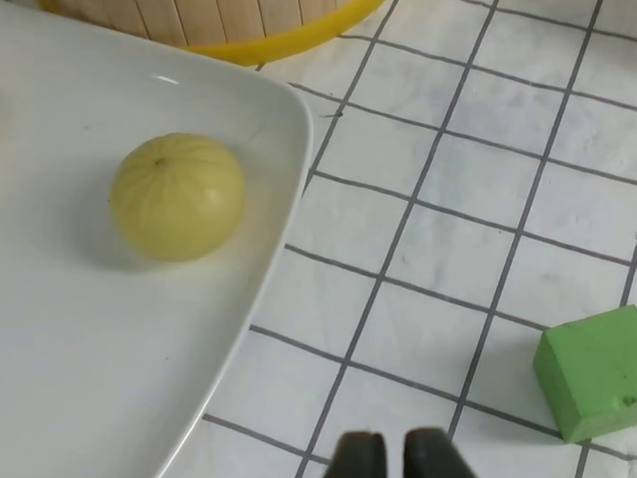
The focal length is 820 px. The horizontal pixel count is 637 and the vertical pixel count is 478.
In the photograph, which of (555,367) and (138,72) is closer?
(555,367)

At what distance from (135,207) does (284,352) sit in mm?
81

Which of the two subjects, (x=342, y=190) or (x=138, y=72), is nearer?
(x=342, y=190)

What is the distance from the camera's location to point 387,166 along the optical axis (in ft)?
1.21

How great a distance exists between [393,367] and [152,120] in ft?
0.53

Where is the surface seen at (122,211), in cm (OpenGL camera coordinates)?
(-7.5, 1.0, -32.3)

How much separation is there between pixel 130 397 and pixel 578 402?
0.544 feet

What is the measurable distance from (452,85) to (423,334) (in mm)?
129

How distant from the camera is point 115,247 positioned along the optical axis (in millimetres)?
352

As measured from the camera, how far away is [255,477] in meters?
0.30

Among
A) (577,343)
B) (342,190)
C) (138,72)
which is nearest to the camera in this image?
(577,343)

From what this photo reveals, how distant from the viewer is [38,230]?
0.36 meters

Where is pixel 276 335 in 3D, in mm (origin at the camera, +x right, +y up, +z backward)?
(-17, -39, -332)

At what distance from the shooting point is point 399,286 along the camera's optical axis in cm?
33.9

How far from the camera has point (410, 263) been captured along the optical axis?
34.3cm

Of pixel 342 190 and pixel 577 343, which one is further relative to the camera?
pixel 342 190

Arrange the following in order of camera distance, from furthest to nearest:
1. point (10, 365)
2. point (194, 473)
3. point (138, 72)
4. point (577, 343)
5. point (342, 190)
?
point (138, 72), point (342, 190), point (10, 365), point (194, 473), point (577, 343)

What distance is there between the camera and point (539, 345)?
0.29 metres

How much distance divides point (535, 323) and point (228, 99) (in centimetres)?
16.8

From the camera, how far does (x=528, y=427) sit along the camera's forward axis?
303mm

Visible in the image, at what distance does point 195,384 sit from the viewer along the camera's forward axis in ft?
1.03

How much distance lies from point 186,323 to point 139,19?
0.15 m

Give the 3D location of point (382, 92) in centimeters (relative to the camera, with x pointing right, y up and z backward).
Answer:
(3.0, 6.9, -39.1)
